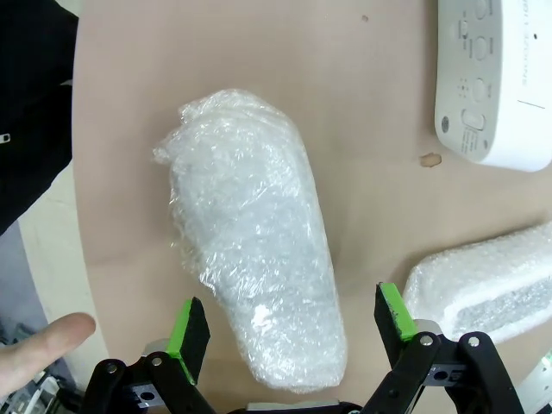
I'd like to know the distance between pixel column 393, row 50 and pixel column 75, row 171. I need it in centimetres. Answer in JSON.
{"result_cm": 22.3}
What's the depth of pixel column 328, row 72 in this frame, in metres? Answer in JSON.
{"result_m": 0.165}
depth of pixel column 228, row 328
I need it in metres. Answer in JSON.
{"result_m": 0.247}
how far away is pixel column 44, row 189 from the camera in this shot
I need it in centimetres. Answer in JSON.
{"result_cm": 33.5}
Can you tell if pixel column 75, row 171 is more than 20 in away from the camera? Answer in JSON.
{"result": false}
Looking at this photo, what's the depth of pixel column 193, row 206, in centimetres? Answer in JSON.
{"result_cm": 11.5}
